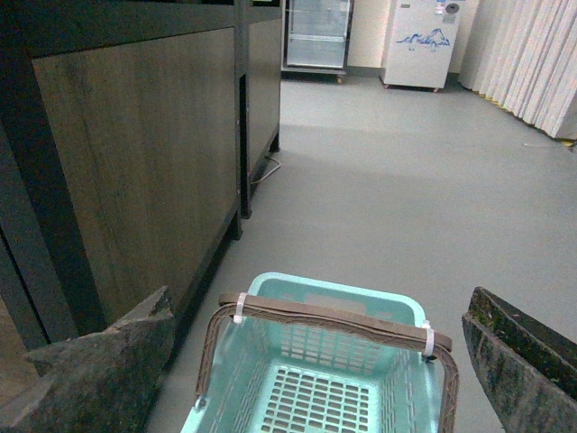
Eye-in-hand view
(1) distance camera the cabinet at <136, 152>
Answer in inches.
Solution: 17.3 inches
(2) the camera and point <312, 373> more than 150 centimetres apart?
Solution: No
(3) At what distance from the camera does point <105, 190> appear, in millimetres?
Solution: 371 millimetres
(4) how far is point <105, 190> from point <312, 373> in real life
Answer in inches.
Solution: 19.7 inches
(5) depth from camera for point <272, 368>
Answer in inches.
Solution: 26.7 inches
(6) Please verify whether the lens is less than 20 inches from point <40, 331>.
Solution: Yes
